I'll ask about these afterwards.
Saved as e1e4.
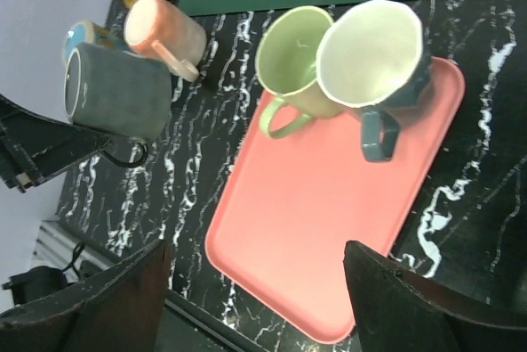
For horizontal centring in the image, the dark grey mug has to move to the right.
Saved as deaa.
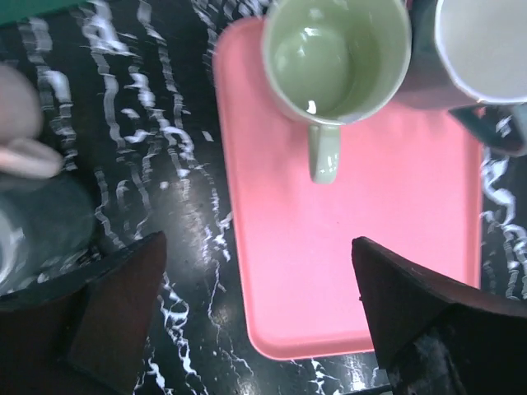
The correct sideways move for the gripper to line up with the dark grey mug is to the right.
